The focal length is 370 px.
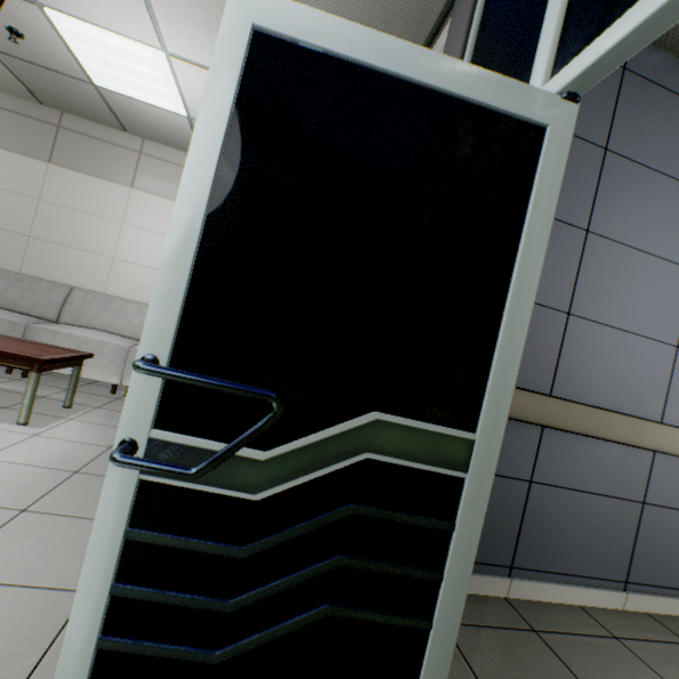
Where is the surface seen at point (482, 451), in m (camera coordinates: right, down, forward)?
(0.41, 0.32, 1.03)

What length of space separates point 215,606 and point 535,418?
175cm

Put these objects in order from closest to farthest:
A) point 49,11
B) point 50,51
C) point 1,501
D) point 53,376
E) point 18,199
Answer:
1. point 1,501
2. point 49,11
3. point 50,51
4. point 53,376
5. point 18,199

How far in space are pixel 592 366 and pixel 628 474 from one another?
705mm

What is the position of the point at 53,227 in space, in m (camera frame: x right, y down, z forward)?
(-3.76, -1.46, 4.86)

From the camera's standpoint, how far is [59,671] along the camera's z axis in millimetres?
907

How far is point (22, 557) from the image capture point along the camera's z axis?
4.84 ft

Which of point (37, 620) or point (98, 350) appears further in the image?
point (98, 350)

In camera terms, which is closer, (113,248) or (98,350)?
(98,350)

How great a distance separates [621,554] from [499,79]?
264cm

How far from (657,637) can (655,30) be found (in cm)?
277

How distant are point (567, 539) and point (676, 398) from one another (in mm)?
1104

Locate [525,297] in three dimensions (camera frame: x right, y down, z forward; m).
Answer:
(0.54, -0.12, 1.05)

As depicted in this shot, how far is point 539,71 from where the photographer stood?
1177 millimetres

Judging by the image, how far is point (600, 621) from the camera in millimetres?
1973

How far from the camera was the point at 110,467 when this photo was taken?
92 cm

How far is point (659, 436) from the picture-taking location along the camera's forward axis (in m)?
2.13

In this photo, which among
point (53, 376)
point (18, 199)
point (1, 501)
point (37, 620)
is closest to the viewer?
point (37, 620)

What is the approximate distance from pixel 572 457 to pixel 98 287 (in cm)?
560

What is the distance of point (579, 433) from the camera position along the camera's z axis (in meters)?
2.02

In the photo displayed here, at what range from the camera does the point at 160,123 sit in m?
4.52

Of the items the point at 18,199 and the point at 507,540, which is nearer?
the point at 507,540

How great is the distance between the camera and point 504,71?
1.47 metres
